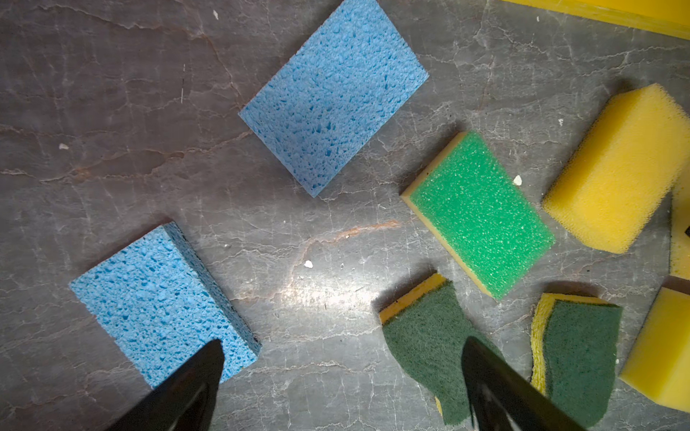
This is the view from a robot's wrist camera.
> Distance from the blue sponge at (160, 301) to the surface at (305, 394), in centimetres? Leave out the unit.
13.9
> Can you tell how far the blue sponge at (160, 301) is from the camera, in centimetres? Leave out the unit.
17.6
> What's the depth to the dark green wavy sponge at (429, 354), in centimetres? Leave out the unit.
19.6
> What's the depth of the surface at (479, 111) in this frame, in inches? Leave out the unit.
7.8
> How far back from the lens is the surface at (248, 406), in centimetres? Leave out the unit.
20.9
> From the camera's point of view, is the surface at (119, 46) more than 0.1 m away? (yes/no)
yes
